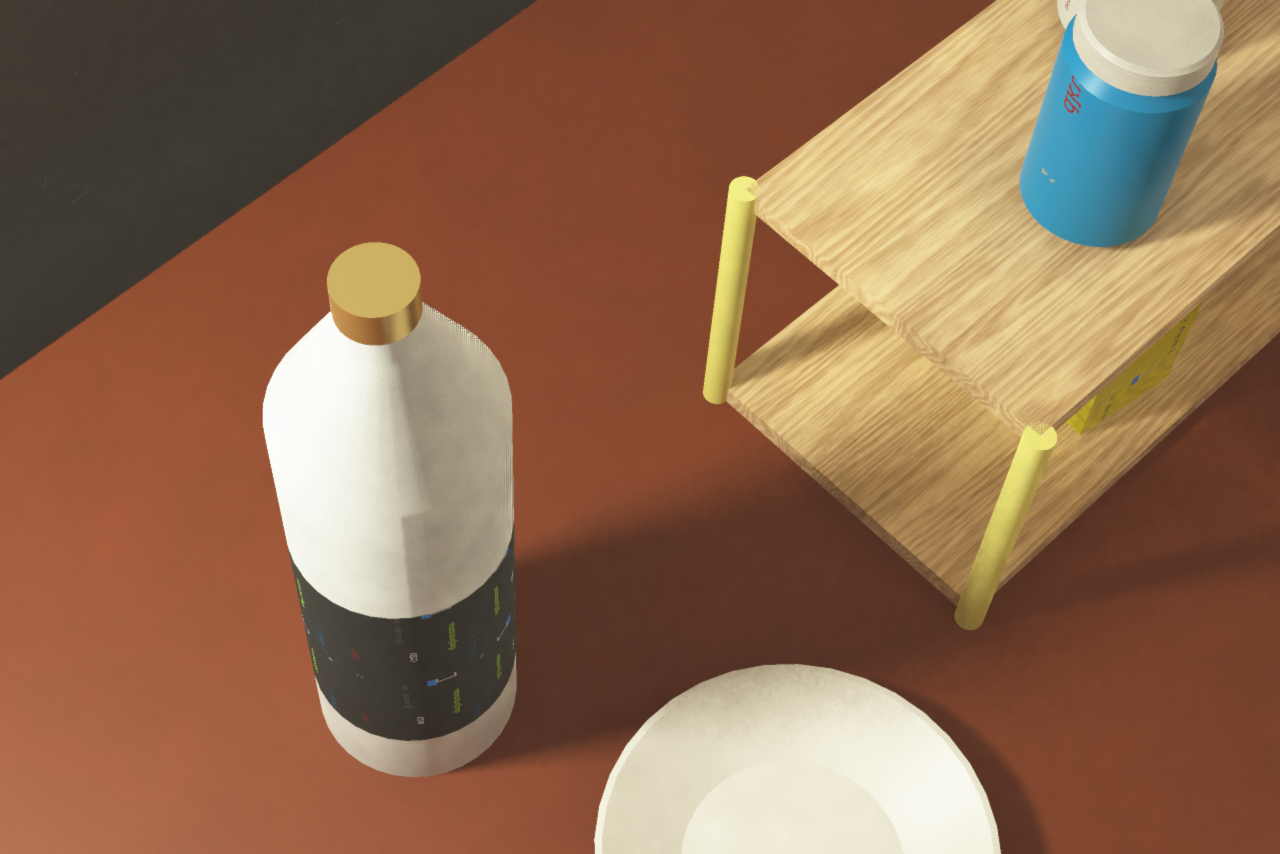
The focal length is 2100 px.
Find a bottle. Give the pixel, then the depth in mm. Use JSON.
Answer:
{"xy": [399, 518], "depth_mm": 721}

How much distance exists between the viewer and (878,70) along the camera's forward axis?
1144 mm

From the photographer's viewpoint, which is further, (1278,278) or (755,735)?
(1278,278)

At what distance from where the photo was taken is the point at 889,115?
3.011 feet

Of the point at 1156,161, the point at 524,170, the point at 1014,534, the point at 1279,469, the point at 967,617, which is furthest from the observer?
the point at 524,170

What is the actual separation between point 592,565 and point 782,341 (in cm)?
15.3

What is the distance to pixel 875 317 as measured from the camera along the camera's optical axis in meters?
1.045

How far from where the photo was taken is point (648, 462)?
1007 mm

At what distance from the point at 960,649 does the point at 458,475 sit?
0.329 metres

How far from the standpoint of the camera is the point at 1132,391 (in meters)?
1.013

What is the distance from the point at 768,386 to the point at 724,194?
12.7cm

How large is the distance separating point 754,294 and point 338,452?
394mm

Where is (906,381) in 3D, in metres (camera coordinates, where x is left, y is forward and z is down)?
(-0.130, 1.026, -0.022)

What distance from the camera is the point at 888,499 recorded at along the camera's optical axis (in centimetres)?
99.0

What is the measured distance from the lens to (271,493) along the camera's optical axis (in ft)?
3.245

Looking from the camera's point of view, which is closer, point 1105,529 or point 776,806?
point 776,806

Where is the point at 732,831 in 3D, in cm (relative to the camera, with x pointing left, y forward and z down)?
(-4.0, 90.7, 17.5)

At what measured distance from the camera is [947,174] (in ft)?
2.959
